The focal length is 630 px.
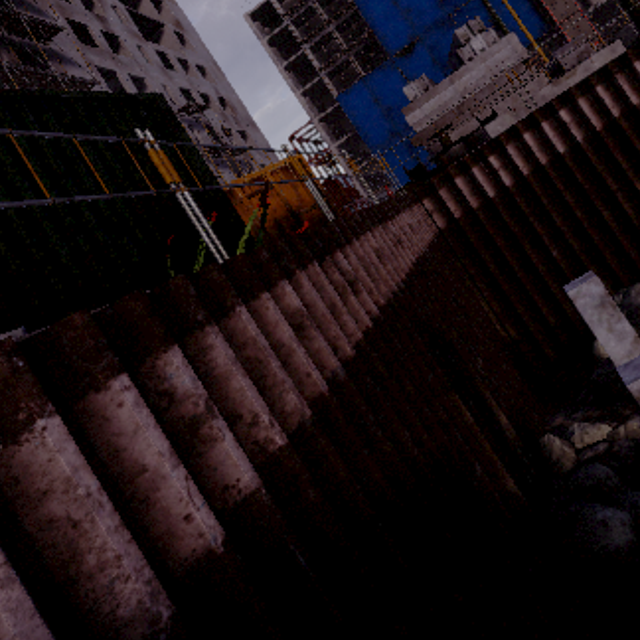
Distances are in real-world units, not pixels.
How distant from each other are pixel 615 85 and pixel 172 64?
4875 cm

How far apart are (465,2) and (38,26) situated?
49138mm

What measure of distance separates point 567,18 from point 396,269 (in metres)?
69.9

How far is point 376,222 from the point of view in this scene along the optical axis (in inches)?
394

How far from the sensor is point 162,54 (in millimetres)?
54250

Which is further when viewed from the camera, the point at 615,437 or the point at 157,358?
the point at 615,437

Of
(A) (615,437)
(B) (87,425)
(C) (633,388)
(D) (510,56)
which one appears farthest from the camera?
(D) (510,56)

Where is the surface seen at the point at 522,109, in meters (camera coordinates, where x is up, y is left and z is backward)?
(5.46, -5.25, -15.66)

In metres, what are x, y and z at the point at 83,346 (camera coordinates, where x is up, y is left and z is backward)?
(-0.10, 1.07, -2.95)

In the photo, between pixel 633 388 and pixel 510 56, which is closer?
pixel 633 388

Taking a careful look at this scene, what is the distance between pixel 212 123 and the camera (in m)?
55.0

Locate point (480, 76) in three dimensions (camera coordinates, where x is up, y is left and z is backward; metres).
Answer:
(7.31, -4.82, -17.96)

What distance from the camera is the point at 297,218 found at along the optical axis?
11.3 meters

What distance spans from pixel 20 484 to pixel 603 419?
11.9 metres

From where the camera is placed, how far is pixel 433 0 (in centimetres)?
6698

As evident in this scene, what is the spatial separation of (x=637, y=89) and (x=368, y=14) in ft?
205

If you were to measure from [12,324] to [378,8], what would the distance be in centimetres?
7397

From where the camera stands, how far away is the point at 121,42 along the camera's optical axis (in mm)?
47386

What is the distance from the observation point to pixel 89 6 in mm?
47750

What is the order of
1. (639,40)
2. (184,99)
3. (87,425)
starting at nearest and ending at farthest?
(87,425) < (639,40) < (184,99)

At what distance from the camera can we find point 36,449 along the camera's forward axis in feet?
8.17

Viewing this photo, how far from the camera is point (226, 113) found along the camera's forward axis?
59887mm

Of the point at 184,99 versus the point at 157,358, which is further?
the point at 184,99
